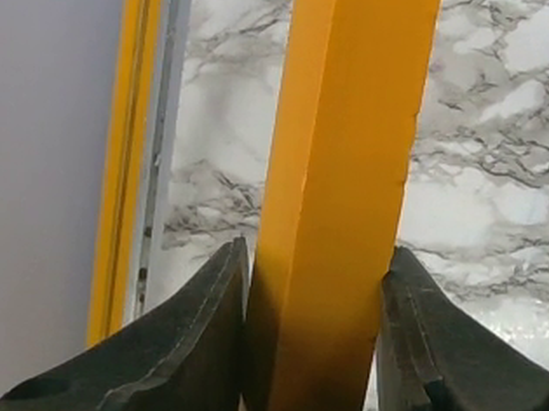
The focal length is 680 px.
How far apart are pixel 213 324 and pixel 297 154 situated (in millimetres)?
34

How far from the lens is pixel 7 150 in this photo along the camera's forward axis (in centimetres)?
45.2

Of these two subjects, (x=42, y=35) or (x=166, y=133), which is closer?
(x=42, y=35)

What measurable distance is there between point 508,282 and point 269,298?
0.280 meters

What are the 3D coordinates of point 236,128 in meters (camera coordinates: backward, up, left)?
(-0.484, 0.055, 0.026)

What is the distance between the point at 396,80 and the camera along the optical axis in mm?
113

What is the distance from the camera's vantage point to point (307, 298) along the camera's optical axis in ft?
0.394

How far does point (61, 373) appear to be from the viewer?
8.4 cm

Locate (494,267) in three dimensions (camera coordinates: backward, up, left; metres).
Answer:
(-0.378, -0.035, -0.125)

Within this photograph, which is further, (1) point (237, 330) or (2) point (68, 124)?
(2) point (68, 124)

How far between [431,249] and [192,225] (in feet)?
0.562

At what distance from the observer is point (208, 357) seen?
0.318 feet

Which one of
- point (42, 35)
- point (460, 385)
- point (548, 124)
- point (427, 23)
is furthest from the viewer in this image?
point (42, 35)

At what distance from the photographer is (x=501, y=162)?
0.390 m

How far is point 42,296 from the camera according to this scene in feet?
1.540

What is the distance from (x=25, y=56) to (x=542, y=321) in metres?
0.367

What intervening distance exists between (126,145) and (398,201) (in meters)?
0.310

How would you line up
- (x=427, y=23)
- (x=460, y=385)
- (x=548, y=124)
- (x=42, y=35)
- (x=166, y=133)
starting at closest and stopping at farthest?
(x=460, y=385) < (x=427, y=23) < (x=548, y=124) < (x=42, y=35) < (x=166, y=133)

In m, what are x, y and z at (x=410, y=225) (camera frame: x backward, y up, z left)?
(-0.408, -0.012, -0.082)

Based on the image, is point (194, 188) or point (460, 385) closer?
point (460, 385)

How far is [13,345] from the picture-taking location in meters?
0.447

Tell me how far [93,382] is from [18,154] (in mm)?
409

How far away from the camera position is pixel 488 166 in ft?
1.289
